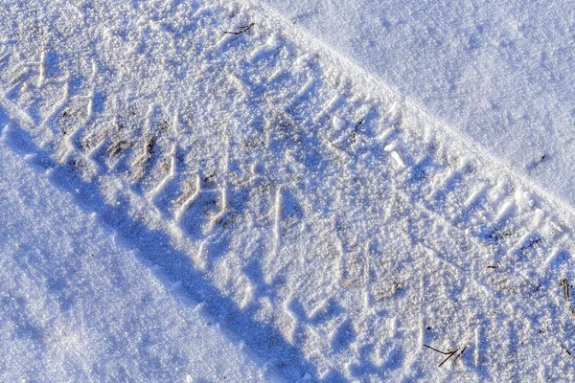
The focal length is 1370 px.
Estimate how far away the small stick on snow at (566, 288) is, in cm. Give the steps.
Edge pixels: (564, 278), (569, 301)
True span ≈ 1.9 cm
Apparent span = sqrt((569 - 564)^2 + (301 - 278)^2) = 24 px
Distance from the camera = focal length * true span / apparent span = 1370 * 1.9 / 24 = 108.5 cm
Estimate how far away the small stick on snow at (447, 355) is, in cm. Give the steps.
Edge pixels: (422, 345), (466, 347)
True span ≈ 3.7 cm
Apparent span = sqrt((466 - 422)^2 + (347 - 345)^2) = 44 px
Distance from the camera = focal length * true span / apparent span = 1370 * 3.7 / 44 = 115.2 cm
